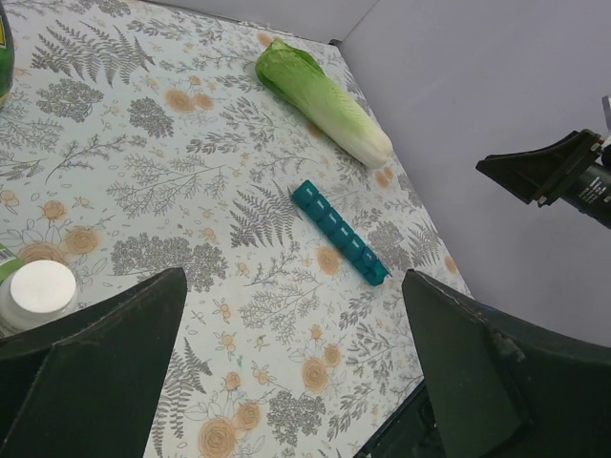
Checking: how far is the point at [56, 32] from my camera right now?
approximately 44.5 cm
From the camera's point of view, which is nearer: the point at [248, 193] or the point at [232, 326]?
the point at [232, 326]
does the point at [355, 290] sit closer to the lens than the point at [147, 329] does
nope
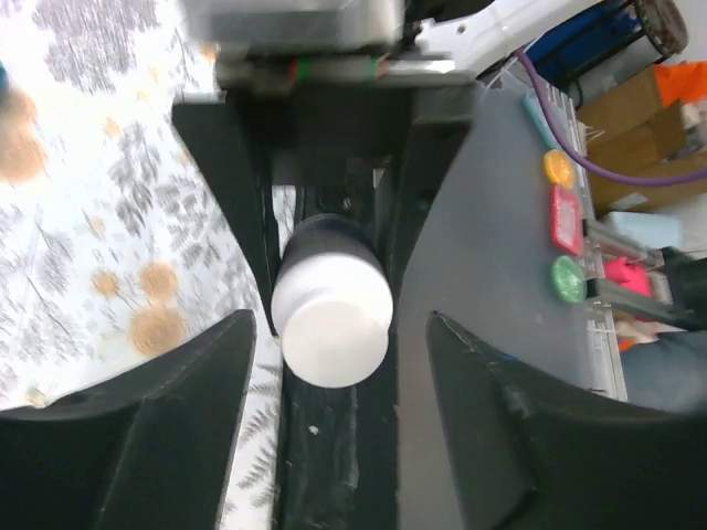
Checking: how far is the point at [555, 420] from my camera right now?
approximately 6.0 cm
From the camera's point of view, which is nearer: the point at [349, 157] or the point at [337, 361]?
the point at [337, 361]
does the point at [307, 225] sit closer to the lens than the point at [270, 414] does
yep
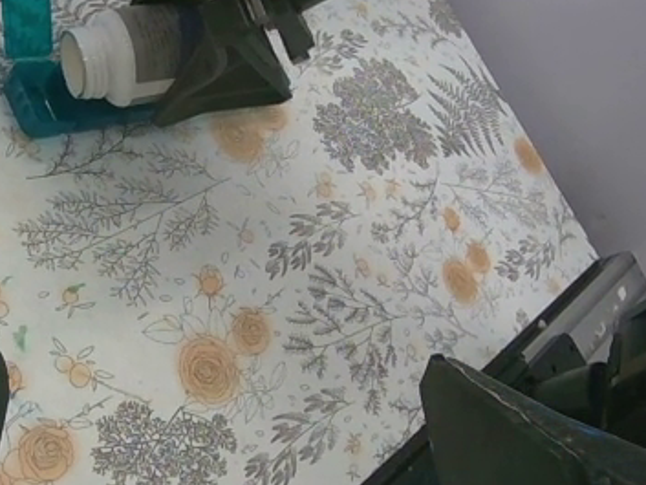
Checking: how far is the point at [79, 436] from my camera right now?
approximately 33.0 cm
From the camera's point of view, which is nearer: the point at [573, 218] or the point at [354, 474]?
the point at [354, 474]
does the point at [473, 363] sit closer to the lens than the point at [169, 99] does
nope
